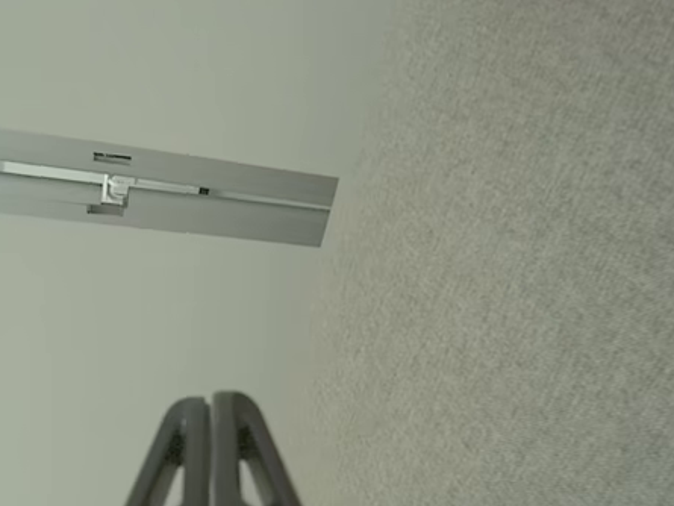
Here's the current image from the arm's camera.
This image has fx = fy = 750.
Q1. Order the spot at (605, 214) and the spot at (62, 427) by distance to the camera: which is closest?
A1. The spot at (605, 214).

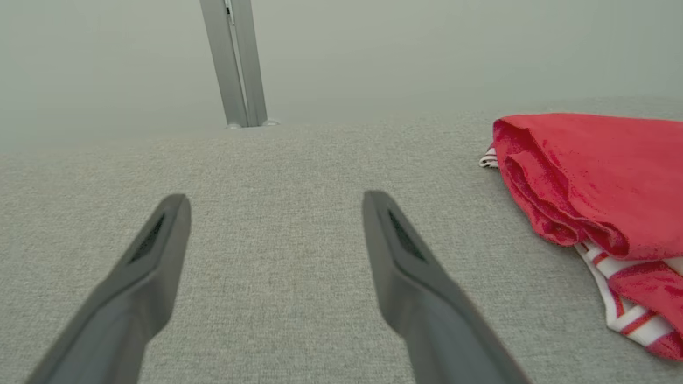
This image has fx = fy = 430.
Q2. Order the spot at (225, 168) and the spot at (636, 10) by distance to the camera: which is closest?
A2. The spot at (225, 168).

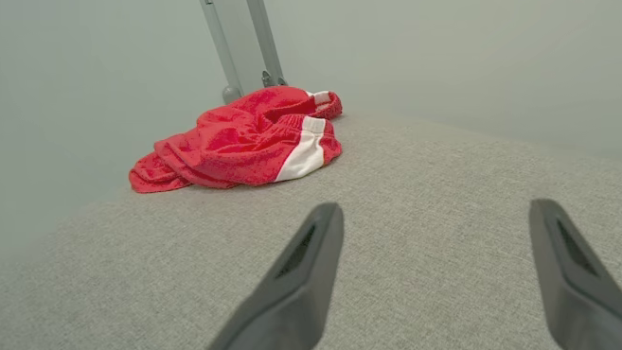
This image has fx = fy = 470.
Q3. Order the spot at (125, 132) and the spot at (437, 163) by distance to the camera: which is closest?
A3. The spot at (437, 163).

